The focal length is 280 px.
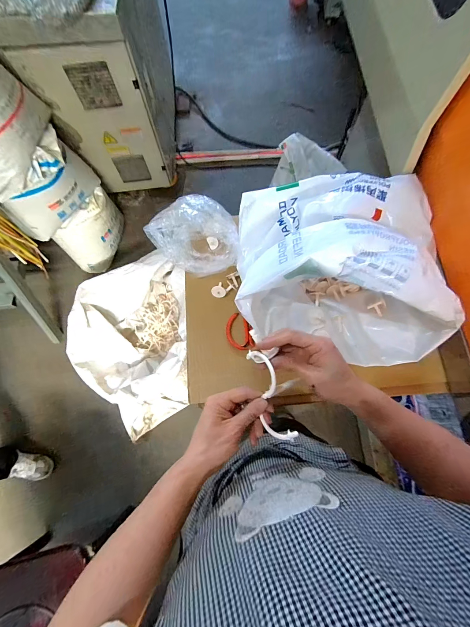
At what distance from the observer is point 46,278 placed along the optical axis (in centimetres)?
121.3

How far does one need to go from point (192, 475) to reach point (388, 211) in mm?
575

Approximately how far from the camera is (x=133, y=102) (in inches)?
41.56

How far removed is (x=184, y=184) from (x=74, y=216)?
2.194ft

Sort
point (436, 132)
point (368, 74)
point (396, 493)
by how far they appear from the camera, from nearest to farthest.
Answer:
point (396, 493) < point (436, 132) < point (368, 74)

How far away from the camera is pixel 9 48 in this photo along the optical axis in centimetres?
84.2

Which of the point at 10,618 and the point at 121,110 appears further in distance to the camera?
the point at 121,110

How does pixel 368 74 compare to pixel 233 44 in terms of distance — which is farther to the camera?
pixel 233 44

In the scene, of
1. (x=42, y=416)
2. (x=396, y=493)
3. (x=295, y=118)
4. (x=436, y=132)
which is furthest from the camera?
(x=295, y=118)

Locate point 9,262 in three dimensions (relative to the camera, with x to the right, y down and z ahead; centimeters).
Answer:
(-85.9, -19.4, 105.8)

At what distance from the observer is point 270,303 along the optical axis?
0.61m

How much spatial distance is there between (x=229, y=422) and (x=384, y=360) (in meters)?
0.43

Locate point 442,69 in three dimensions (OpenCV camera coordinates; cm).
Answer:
(34.8, -41.0, 46.6)

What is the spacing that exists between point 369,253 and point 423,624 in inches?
17.02

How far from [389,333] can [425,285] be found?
189mm

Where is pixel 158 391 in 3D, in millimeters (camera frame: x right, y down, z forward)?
(-345, 349, 1244)

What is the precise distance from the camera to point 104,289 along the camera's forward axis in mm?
1245

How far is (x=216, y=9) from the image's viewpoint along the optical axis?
75.20 inches

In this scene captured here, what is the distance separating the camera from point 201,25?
1914 millimetres

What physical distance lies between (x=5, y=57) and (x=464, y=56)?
1.22 metres

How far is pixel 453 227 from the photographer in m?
0.54

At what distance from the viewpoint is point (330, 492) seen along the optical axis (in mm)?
276

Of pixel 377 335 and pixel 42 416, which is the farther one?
pixel 42 416
